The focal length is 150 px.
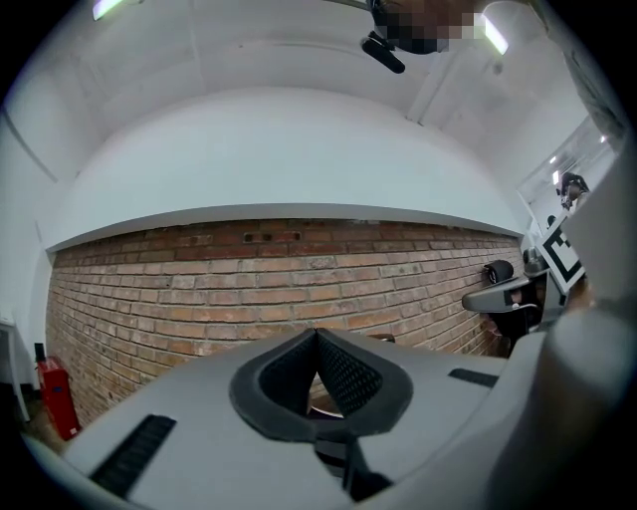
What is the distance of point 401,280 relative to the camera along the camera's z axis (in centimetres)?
58.6

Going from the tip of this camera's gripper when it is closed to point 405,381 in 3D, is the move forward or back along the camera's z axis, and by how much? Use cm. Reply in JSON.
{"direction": "back", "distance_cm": 7.0}

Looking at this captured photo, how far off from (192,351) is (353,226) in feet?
2.640

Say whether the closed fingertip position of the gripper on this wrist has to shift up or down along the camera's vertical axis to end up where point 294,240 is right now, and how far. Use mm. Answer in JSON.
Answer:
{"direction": "up", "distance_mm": 108}

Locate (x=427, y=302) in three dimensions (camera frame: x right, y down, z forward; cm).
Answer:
(50.2, 21.6, 56.5)

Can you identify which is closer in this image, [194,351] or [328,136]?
[194,351]

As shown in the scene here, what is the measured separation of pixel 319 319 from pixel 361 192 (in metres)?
0.492

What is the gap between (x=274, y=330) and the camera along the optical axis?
1.496 ft

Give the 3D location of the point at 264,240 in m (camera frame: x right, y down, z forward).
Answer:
(-0.201, -0.054, 0.576)

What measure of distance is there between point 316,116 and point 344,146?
0.389 meters

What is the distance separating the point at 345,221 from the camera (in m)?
0.662

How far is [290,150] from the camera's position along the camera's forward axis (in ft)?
1.921

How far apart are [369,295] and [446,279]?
0.473 meters

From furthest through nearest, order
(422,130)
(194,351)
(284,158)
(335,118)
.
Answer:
(422,130), (335,118), (284,158), (194,351)

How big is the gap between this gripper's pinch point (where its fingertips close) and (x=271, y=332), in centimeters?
42.7

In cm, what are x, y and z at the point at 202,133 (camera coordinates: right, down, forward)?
(-65.1, -69.6, 60.5)

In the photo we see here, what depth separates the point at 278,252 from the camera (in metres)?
0.566

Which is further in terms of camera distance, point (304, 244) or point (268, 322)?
point (304, 244)

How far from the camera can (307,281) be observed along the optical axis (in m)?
0.536

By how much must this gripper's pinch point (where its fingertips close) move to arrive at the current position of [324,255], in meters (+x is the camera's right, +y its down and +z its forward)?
(0.030, -0.048, 0.476)

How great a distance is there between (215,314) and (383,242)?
73.5cm

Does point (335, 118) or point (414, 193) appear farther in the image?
point (335, 118)

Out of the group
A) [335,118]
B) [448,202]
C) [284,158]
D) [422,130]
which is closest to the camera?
[284,158]

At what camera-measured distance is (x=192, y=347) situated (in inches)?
15.20

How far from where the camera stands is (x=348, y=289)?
54.5cm

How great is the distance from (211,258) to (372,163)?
2.658 ft

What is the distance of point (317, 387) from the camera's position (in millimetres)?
394
